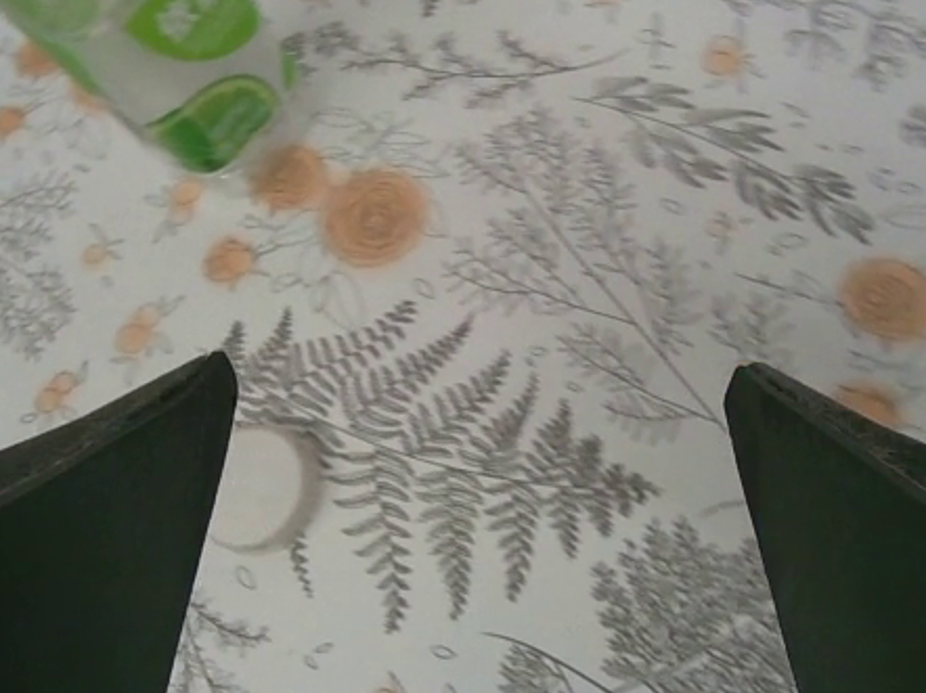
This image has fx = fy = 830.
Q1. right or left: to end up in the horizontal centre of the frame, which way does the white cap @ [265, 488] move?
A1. right

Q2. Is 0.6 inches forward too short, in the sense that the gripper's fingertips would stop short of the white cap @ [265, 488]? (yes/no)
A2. yes

